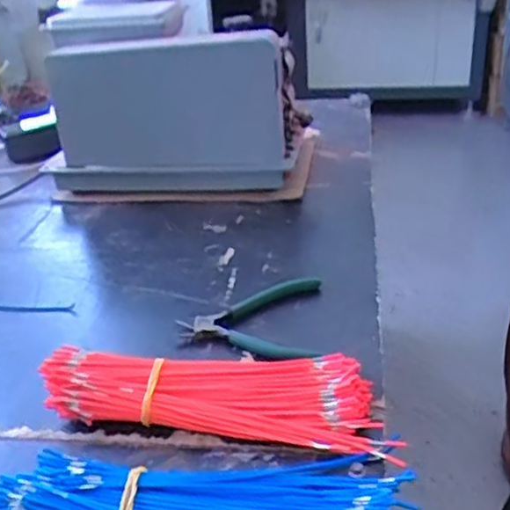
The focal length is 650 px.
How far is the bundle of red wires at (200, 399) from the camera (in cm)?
49.9
